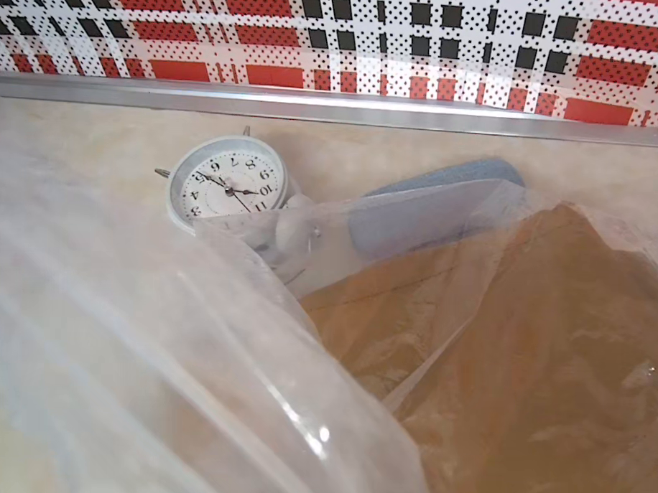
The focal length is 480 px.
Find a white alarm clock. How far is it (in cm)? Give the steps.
Pixel: (229, 183)
Endpoints: (169, 186), (285, 168)
Size in pixels = sqrt((285 - 169)^2 + (186 - 168)^2) = 117 px
True size ≈ 10.2 cm
Depth = focal length * true size / size in pixels = 480 * 10.2 / 117 = 41.8 cm
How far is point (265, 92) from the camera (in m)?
0.554
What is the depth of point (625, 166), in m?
0.495
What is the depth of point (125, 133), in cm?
52.3
